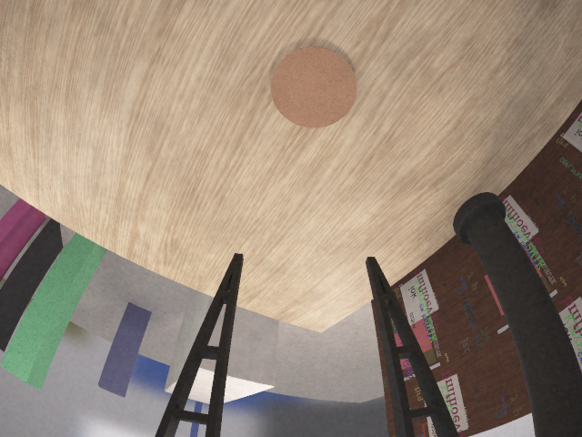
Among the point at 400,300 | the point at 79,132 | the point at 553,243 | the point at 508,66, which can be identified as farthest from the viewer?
the point at 400,300

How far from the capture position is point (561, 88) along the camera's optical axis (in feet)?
0.66

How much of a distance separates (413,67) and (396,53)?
0.077ft

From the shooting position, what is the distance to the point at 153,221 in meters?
0.38

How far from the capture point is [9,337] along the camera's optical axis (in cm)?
107.4

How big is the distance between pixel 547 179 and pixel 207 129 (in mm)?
649

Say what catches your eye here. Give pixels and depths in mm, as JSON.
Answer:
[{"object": "coaster", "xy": [314, 86], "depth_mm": 246}]

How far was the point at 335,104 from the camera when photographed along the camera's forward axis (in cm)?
25.7

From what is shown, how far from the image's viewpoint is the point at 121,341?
2.00 metres

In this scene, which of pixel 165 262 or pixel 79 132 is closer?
pixel 79 132

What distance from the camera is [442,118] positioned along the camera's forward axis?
260 mm

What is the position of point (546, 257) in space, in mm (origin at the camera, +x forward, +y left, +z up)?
(347, -486, -73)

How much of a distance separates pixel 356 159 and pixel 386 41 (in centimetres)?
13.8

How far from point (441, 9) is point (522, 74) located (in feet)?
0.44

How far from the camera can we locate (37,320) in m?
0.73

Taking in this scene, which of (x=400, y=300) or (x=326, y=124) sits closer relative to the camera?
(x=326, y=124)

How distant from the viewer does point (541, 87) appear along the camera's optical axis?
0.686 ft

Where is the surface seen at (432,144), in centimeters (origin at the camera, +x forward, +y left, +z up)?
(28.2, -16.7, 8.7)
